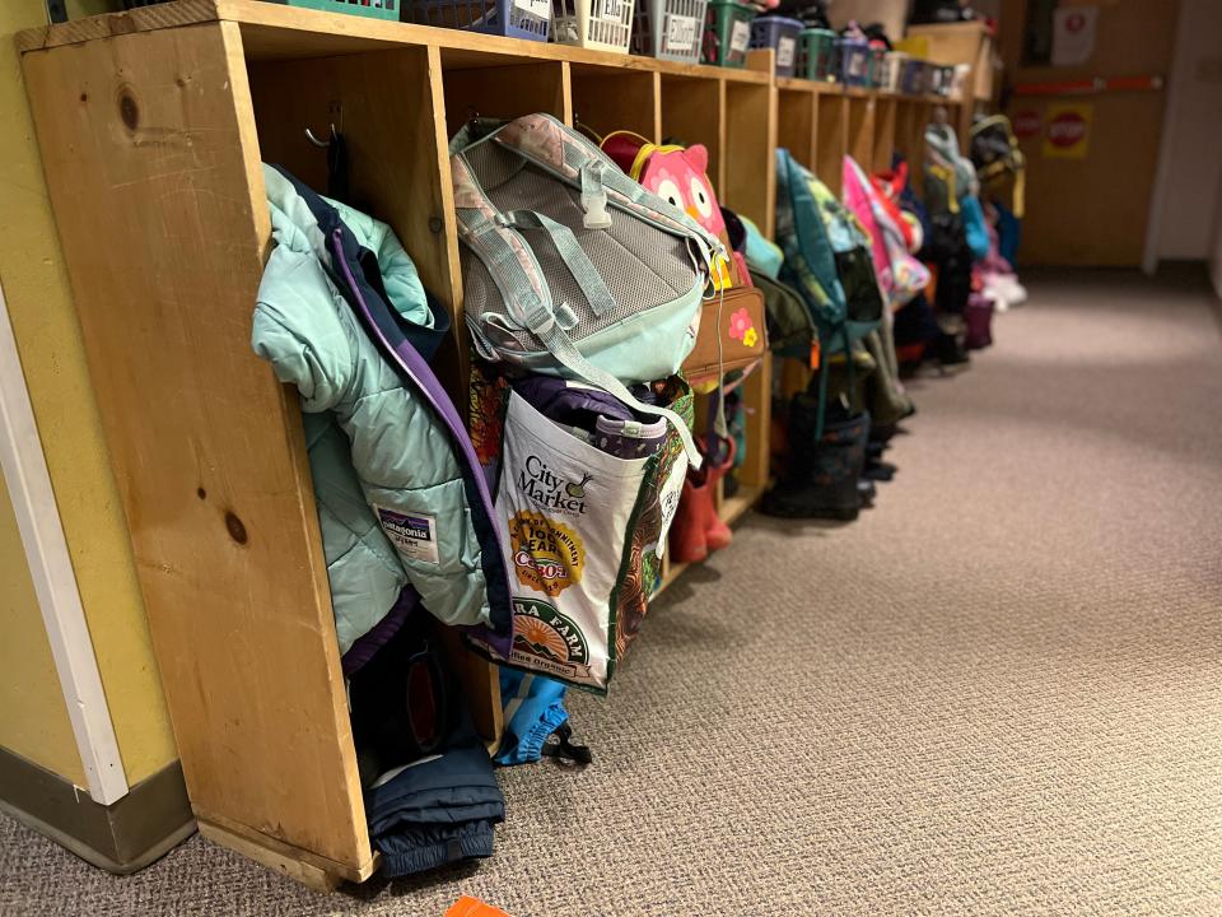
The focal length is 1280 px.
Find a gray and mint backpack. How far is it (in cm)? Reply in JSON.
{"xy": [574, 260], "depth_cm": 132.4}
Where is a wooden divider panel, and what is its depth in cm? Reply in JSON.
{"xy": [201, 424], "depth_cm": 116.7}
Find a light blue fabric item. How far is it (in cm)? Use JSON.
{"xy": [365, 426], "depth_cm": 112.4}
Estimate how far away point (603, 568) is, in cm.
128.2
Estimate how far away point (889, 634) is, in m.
1.72
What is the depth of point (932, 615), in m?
1.77
